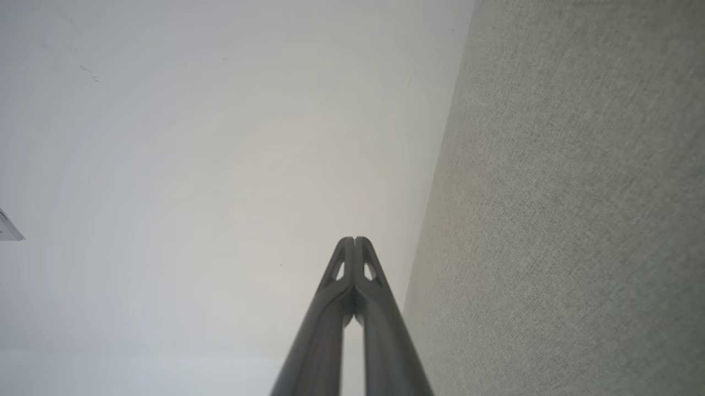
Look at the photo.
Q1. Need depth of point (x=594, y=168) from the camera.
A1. 13.5cm

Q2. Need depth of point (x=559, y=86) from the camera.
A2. 15.6cm

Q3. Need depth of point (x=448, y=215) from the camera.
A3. 33.4cm

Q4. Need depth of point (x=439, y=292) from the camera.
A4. 36.0cm

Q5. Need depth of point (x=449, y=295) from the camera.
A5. 32.6cm

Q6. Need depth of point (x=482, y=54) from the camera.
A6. 25.3cm

